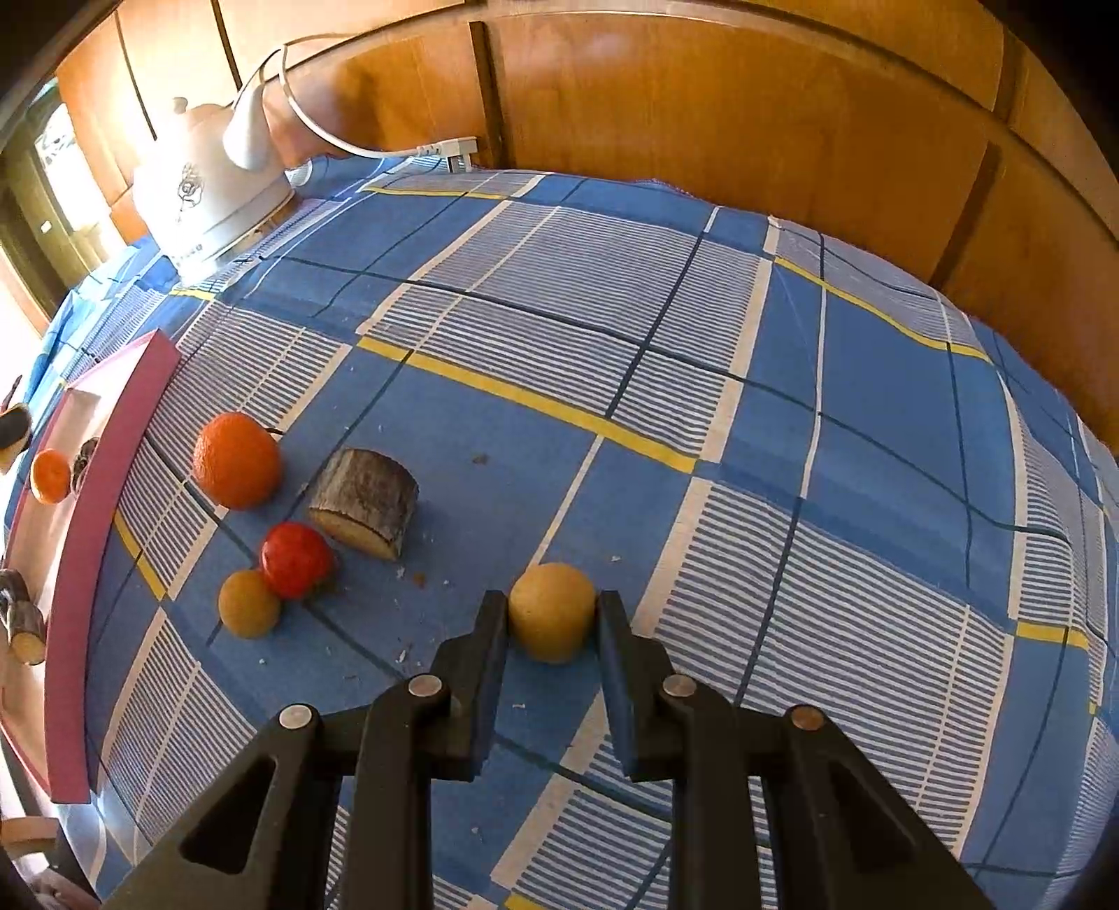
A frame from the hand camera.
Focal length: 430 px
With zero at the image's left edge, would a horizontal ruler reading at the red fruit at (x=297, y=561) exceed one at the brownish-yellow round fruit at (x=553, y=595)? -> no
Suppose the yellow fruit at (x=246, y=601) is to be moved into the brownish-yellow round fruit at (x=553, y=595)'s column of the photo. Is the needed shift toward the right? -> yes
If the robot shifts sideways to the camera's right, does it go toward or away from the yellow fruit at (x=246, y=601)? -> away from
